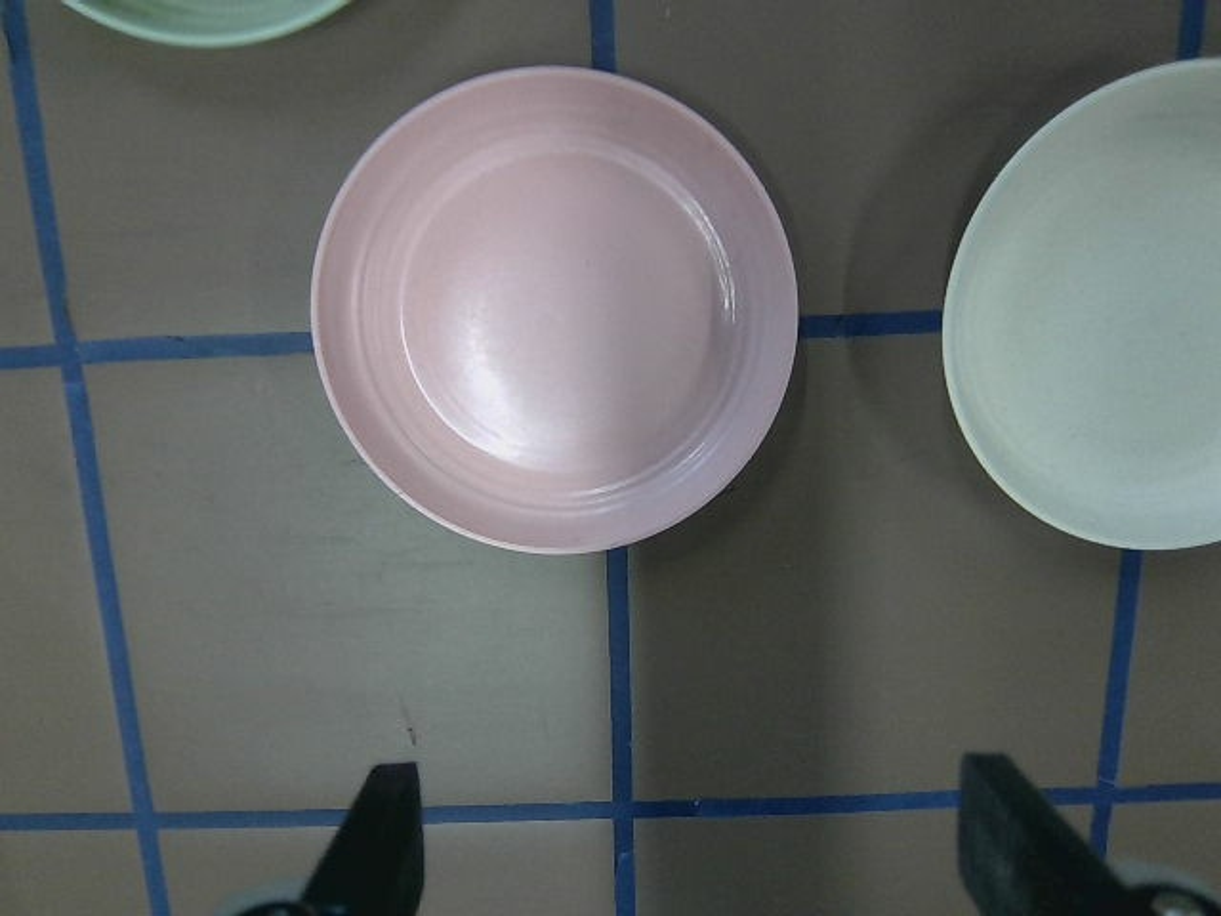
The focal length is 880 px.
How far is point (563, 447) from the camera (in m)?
0.40
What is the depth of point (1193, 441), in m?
0.39
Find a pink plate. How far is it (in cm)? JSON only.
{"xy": [554, 304], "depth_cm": 38.7}
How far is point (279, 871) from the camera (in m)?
0.46
